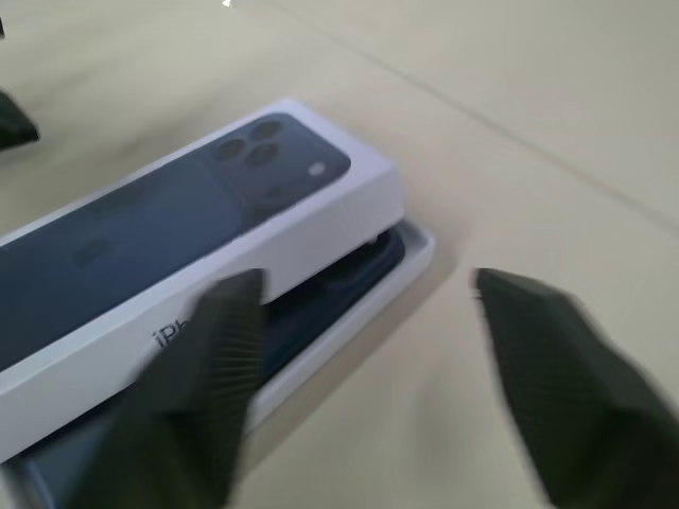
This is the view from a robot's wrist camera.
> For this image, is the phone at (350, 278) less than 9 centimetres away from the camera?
No
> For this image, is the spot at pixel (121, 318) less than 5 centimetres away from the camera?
No
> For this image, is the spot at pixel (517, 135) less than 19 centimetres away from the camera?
No
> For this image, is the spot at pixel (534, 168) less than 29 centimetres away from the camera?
Yes
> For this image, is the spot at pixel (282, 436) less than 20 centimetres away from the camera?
Yes
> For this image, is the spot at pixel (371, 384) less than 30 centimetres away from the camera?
Yes
